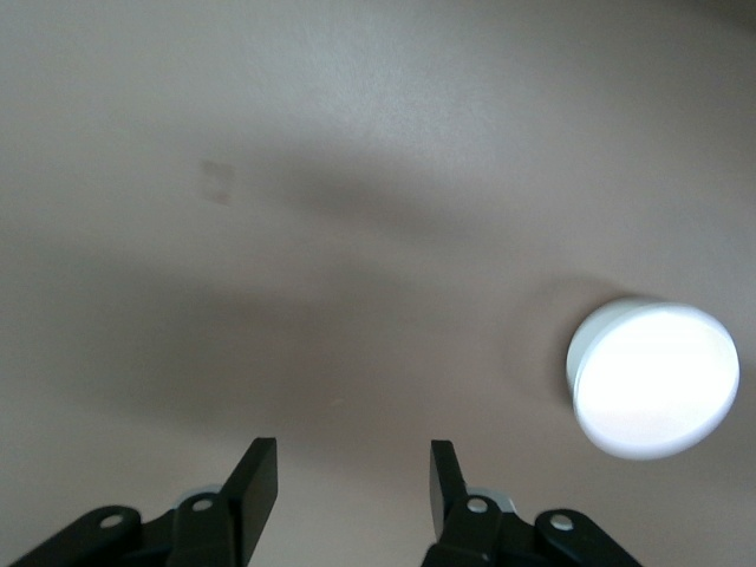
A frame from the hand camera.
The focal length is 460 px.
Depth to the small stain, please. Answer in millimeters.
332 millimeters
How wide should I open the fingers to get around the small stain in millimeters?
25 millimeters
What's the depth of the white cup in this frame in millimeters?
346 millimeters
